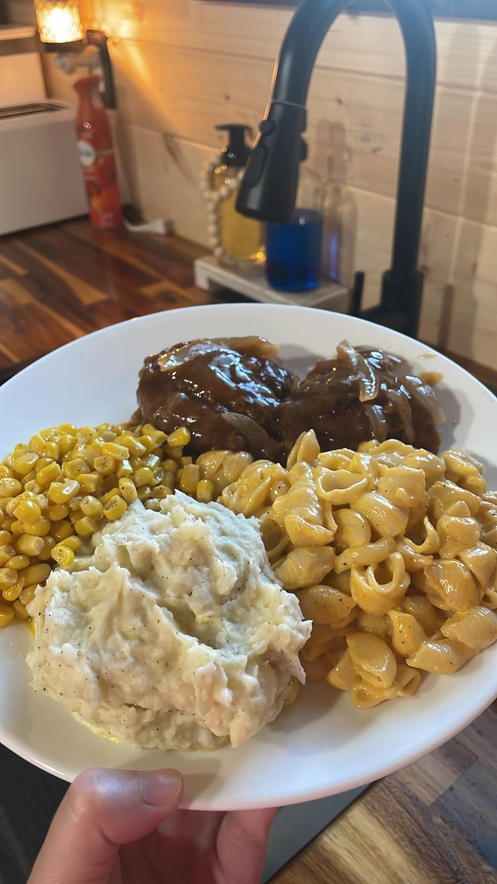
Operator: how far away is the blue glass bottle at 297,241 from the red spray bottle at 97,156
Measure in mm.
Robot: 373 mm
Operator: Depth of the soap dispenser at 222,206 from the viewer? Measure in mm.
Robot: 1045 mm
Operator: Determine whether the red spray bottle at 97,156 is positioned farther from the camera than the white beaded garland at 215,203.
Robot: Yes
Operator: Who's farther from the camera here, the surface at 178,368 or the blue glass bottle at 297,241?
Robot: The blue glass bottle at 297,241
